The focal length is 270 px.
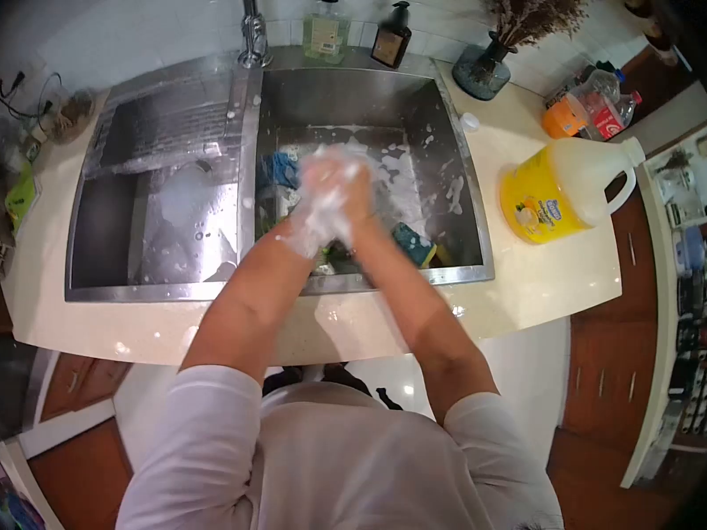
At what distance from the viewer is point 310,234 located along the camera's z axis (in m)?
0.313

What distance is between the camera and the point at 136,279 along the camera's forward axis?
0.494 meters

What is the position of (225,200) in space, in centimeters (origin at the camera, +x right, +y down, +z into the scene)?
(-29.3, -15.1, 56.8)

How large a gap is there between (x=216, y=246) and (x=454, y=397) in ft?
1.771

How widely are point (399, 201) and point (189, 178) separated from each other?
51.2 cm

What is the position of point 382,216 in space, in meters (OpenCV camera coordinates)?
(0.066, -0.111, 0.611)

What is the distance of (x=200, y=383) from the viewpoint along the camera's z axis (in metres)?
0.159

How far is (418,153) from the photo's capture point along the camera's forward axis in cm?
60.5

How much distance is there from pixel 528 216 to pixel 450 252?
0.212m

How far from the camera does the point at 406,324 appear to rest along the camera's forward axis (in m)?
0.320

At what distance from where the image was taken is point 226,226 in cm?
56.2

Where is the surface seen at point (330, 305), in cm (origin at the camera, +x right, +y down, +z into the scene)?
(-3.2, 5.6, 37.3)

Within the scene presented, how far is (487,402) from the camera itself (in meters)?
0.223

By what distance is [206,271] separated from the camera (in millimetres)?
534

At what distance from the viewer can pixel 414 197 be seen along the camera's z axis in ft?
2.061

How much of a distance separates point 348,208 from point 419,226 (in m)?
0.347
